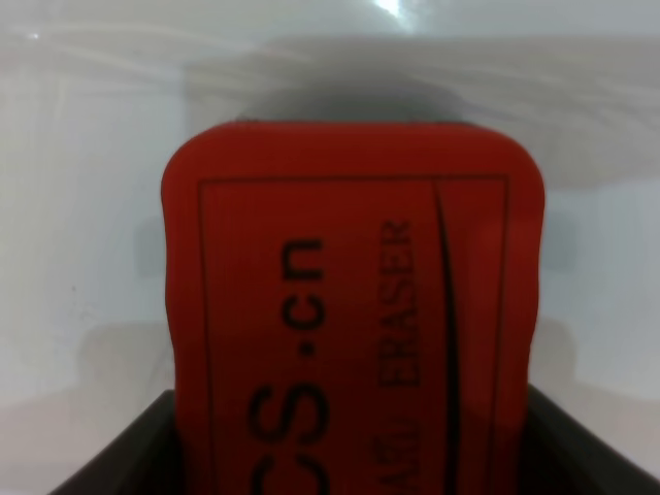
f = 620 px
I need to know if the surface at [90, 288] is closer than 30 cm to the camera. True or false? true
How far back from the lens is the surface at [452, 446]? about 9.2 cm
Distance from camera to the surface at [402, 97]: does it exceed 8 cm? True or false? true
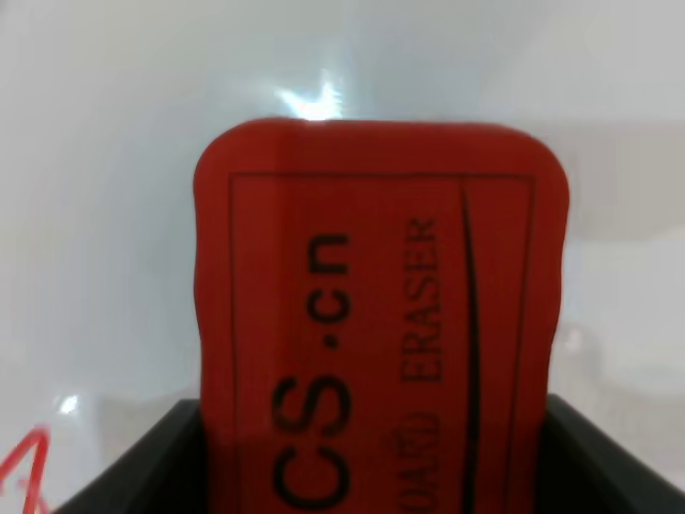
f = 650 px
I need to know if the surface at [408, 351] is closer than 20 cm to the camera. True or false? true
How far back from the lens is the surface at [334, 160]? about 8.8 cm
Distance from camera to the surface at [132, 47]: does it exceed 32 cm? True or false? false
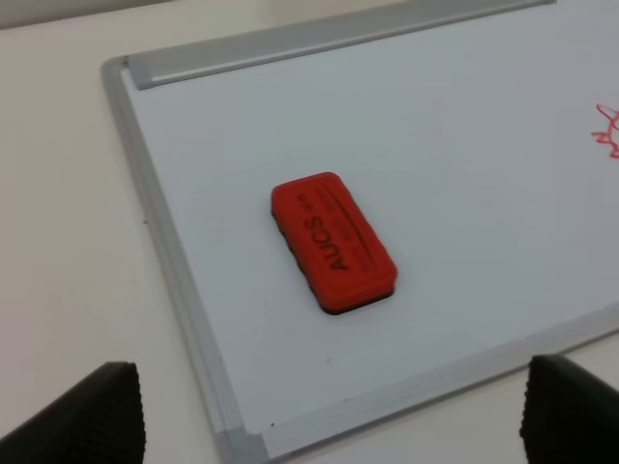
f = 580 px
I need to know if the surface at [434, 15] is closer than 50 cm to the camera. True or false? false
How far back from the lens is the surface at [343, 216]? about 44.8 cm
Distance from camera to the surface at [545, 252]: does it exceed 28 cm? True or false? true
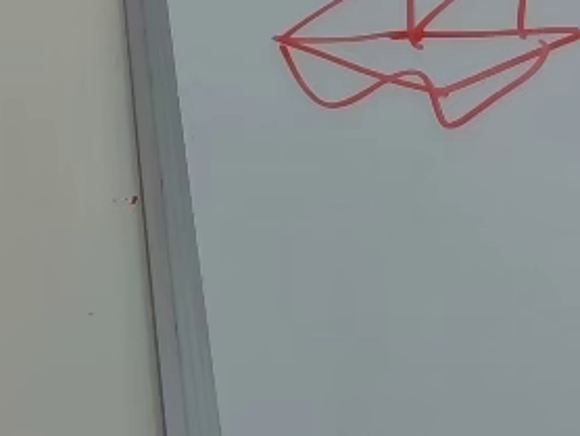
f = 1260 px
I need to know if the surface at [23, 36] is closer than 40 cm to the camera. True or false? false
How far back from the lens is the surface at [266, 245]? about 45.7 cm
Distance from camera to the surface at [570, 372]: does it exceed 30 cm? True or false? true
